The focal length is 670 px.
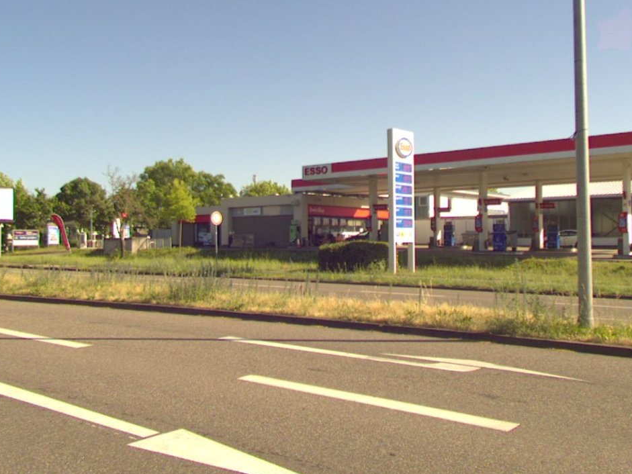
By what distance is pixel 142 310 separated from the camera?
42.8 ft

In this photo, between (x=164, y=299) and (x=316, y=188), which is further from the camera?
(x=316, y=188)

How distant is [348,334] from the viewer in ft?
32.3

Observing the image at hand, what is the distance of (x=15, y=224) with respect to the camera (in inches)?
2604

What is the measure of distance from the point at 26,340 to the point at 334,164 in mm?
34462

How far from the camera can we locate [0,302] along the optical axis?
50.6 ft

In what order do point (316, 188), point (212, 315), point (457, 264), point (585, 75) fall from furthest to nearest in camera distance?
point (316, 188) > point (457, 264) > point (212, 315) > point (585, 75)

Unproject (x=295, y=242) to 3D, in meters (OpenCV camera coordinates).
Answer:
(-1.61, 0.43, 52.22)

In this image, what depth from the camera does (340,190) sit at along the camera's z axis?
51100 mm

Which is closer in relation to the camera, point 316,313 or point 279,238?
point 316,313

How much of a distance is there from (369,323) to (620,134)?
26571 mm

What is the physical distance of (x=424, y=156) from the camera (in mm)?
38843

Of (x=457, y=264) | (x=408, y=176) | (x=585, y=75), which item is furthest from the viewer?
(x=457, y=264)

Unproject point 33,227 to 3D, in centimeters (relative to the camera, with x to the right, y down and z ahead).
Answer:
(-2849, -87, 6648)

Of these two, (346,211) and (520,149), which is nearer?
(520,149)

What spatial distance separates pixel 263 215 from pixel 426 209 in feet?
66.0

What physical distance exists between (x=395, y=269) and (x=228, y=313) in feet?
62.6

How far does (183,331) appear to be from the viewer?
34.2 ft

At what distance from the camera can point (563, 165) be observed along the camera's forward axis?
122ft

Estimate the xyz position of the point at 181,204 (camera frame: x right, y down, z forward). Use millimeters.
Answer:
(-7960, -1882, 39271)

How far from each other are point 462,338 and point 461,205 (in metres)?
67.0

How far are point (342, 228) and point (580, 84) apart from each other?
49544 millimetres

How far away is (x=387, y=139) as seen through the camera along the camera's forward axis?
30.3 metres
